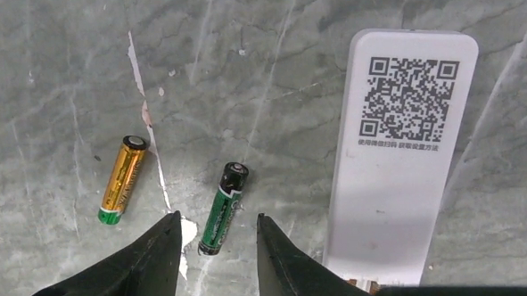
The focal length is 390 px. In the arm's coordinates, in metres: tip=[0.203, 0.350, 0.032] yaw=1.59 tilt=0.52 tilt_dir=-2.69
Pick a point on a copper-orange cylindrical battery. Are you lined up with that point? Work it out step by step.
Copper-orange cylindrical battery: at (135, 144)
Going straight down, the gripper lands at: (225, 207)
Error right in the picture ≈ -0.039 m
Error up in the picture ≈ 0.025 m
Picture right, in the arm's axes = (cos(yaw), sin(yaw)) = (cos(1.59), sin(1.59)) = (-0.019, 1.000)
Picture up, in the arm's axes = (-sin(yaw), cos(yaw)) = (-1.000, -0.019)
Move = error right · picture right + error up · picture up = -0.039 · (-0.019, 1.000) + 0.025 · (-1.000, -0.019) = (-0.024, -0.039) m
Target = tip + move = (0.203, 0.350) + (-0.024, -0.039) = (0.179, 0.311) m
Length of the move = √((-0.024)² + (-0.039)²) = 0.046 m
Lined up (within 0.02 m)? 0.046 ≥ 0.02, so no
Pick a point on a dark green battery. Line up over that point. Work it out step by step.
Dark green battery: at (234, 171)
Going straight down, the gripper lands at: (225, 207)
Error right in the picture ≈ 0.003 m
Error up in the picture ≈ 0.016 m
Picture right, in the arm's axes = (cos(yaw), sin(yaw)) = (cos(1.59), sin(1.59)) = (-0.019, 1.000)
Picture up, in the arm's axes = (-sin(yaw), cos(yaw)) = (-1.000, -0.019)
Move = error right · picture right + error up · picture up = 0.003 · (-0.019, 1.000) + 0.016 · (-1.000, -0.019) = (-0.016, 0.003) m
Target = tip + move = (0.203, 0.350) + (-0.016, 0.003) = (0.187, 0.353) m
Length of the move = √((-0.016)² + 0.003²) = 0.016 m
Lined up before the move (within 0.02 m)? 0.016 < 0.02, so yes
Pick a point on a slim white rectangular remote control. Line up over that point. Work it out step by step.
Slim white rectangular remote control: at (410, 68)
Going straight down, the gripper lands at: (225, 207)
Error right in the picture ≈ 0.060 m
Error up in the picture ≈ 0.059 m
Picture right, in the arm's axes = (cos(yaw), sin(yaw)) = (cos(1.59), sin(1.59)) = (-0.019, 1.000)
Picture up, in the arm's axes = (-sin(yaw), cos(yaw)) = (-1.000, -0.019)
Move = error right · picture right + error up · picture up = 0.060 · (-0.019, 1.000) + 0.059 · (-1.000, -0.019) = (-0.060, 0.059) m
Target = tip + move = (0.203, 0.350) + (-0.060, 0.059) = (0.143, 0.409) m
Length of the move = √((-0.060)² + 0.059²) = 0.084 m
Lined up before the move (within 0.02 m)? 0.084 ≥ 0.02, so no
